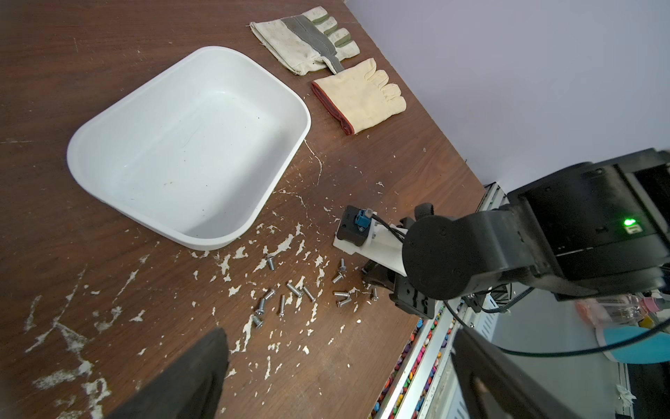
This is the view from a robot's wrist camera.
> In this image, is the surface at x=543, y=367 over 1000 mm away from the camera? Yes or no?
No.
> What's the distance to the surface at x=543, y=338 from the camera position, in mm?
510
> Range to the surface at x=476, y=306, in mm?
436
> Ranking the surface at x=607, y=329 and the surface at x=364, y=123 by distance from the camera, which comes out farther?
surface at x=607, y=329
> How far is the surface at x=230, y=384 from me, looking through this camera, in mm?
234
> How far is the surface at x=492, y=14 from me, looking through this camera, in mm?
519
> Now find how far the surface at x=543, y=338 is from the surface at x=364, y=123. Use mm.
581
